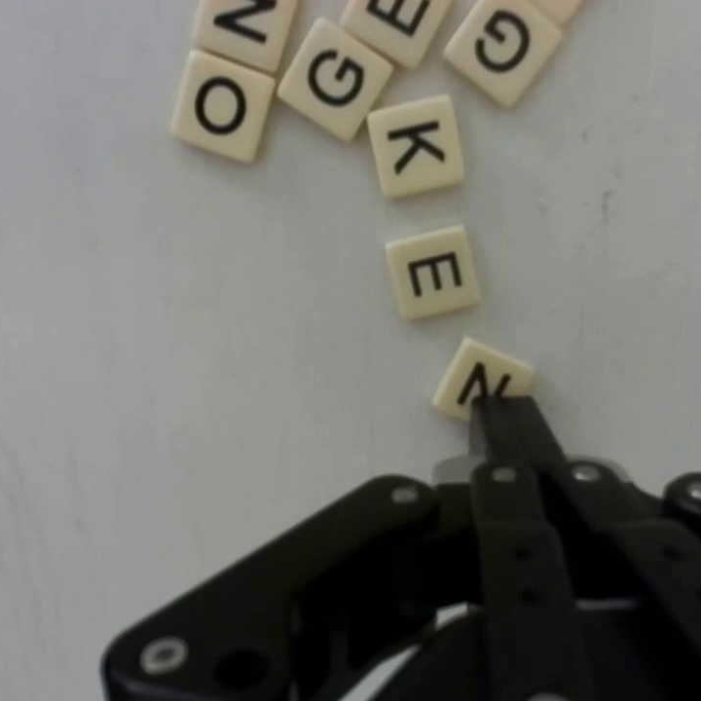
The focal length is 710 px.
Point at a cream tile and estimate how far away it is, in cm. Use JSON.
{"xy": [226, 91], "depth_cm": 15.3}
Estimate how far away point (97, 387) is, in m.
0.18
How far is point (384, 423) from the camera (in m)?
0.18
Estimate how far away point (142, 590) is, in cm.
19.2
